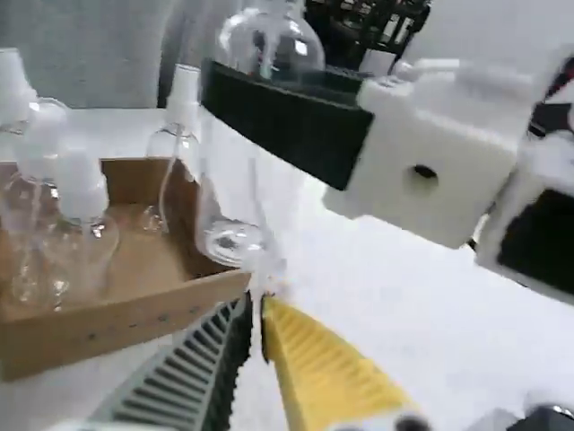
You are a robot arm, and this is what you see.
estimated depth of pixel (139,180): 15 in.
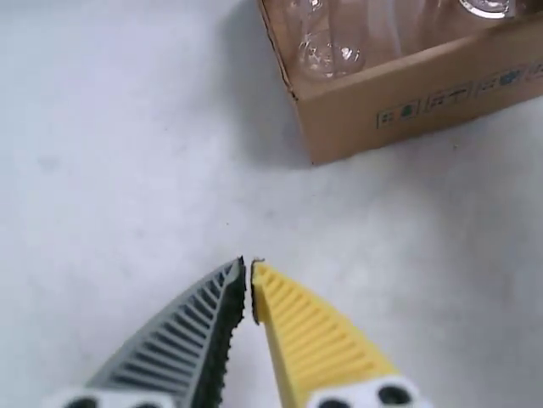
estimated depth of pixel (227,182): 10 in.
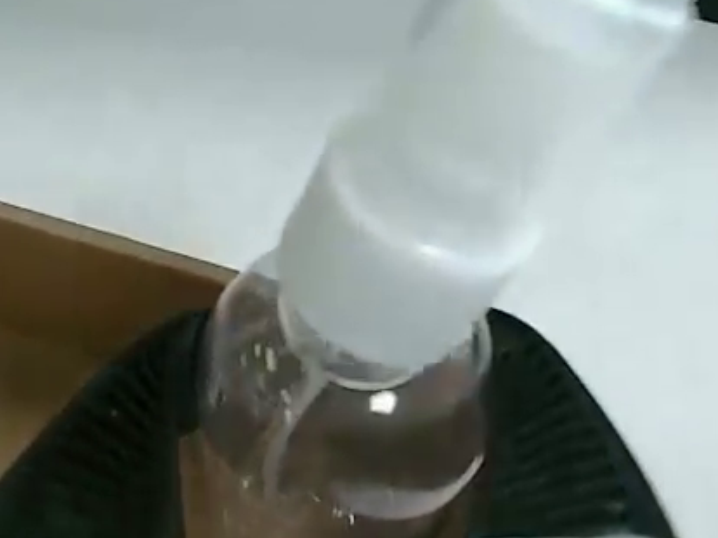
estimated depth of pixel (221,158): 11 in.
